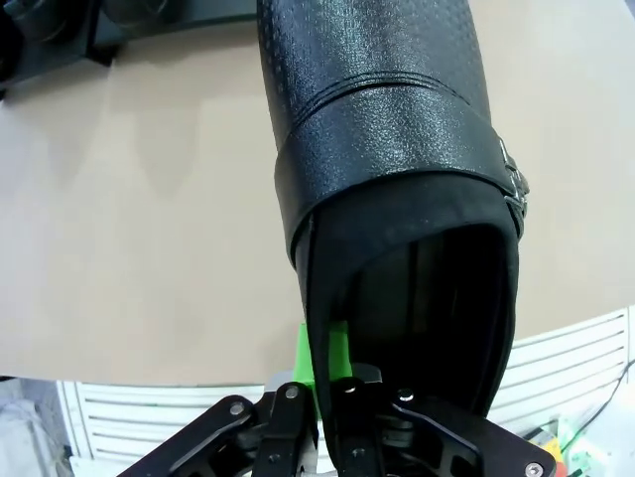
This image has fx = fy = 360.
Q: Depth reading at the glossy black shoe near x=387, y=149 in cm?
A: 7.0cm
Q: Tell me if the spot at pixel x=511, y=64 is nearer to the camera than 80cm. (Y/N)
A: Y
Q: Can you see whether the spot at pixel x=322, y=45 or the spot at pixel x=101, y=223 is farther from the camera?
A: the spot at pixel x=101, y=223
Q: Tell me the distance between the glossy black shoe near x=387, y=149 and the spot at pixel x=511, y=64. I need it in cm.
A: 43.6cm
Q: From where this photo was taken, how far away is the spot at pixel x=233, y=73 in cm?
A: 36.3cm
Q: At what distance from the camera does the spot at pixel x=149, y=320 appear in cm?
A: 33.6cm
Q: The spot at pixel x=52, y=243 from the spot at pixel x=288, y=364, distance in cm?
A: 30.5cm
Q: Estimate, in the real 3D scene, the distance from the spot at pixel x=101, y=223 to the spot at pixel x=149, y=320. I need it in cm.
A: 12.0cm
